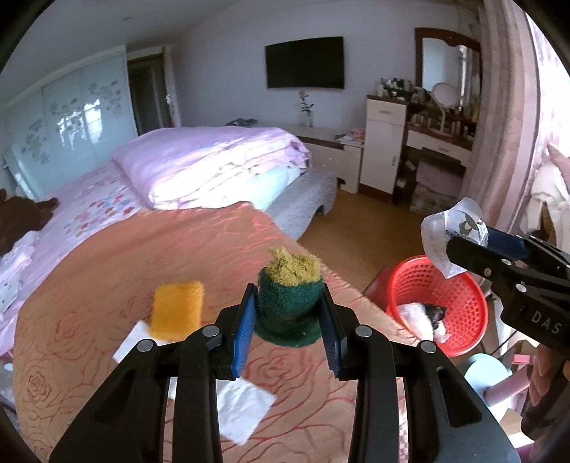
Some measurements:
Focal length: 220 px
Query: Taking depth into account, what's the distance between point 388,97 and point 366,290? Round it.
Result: 58 inches
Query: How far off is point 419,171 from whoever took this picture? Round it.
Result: 53 inches
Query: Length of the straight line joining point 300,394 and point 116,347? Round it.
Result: 9 inches
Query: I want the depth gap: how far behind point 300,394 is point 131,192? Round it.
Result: 28 inches
